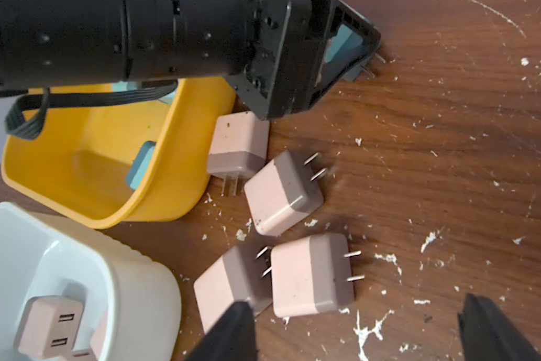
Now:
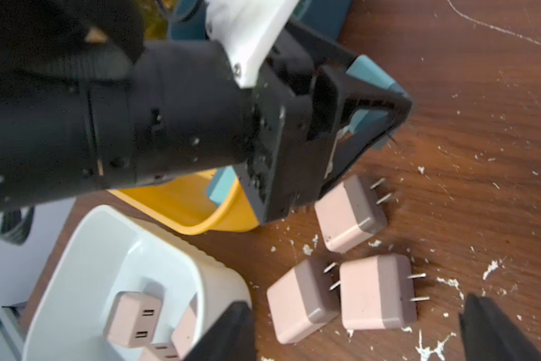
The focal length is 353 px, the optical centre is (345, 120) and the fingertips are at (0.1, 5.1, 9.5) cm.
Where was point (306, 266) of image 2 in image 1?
[235, 253]
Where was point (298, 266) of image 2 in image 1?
[227, 254]
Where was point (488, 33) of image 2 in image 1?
out of view
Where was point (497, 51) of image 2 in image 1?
[435, 11]
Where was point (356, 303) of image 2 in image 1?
[288, 288]
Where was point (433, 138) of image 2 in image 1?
[371, 107]
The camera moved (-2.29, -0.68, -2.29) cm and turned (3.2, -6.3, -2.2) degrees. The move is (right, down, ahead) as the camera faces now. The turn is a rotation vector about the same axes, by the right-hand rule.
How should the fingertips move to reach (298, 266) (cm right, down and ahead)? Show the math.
Same point in image 1: (227, 254)
Lens distortion: small
Corrected for the turn = (227, 254) rotated by (-3.2, 6.3, 2.2) degrees = (261, 269)
Parallax in x = 261 - 298 = -37 px
Pixels from centre = 261 - 345 = -84 px
Depth = (focal length * move right - pixels from centre * move ahead) / parallax = (353 * (-2.29) - (-84) * (-2.29)) / (-37) = (-808.37 - 192.36) / (-37) = -1000.73 / (-37) = 27.0 cm
Right of the camera ≈ -3.7 cm
Down from the camera ≈ 10.5 cm
Offset = (right, down, depth) - fingertips = (-3.7, 10.5, 27.0) - (0.1, 5.1, 9.5) = (-3.8, 5.4, 17.5) cm
Would closing now pinch that exact spot? no
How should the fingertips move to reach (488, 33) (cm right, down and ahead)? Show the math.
Same point in image 1: out of view, so can't triangulate
Depth ≈ 30.2 cm
Right of the camera ≈ 12.2 cm
Down from the camera ≈ -7.0 cm
Offset = (right, down, depth) - fingertips = (12.2, -7.0, 30.2) - (0.1, 5.1, 9.5) = (12.1, -12.1, 20.7) cm
Would closing now pinch that exact spot? no
